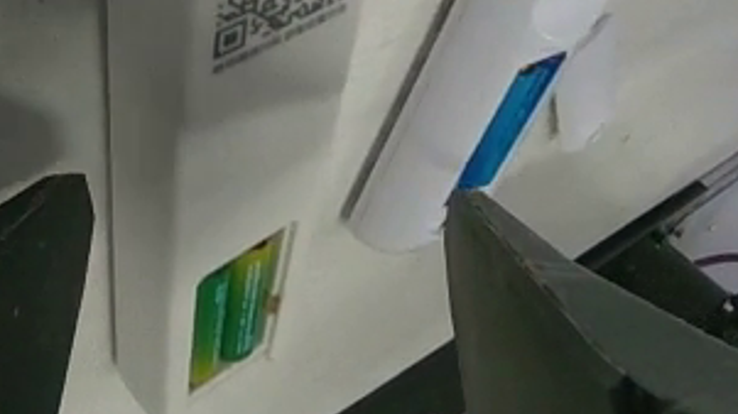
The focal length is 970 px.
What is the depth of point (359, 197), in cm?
25.3
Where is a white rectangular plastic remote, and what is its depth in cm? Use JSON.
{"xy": [185, 111], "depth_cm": 13.3}
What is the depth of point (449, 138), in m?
0.226
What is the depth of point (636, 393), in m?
0.072
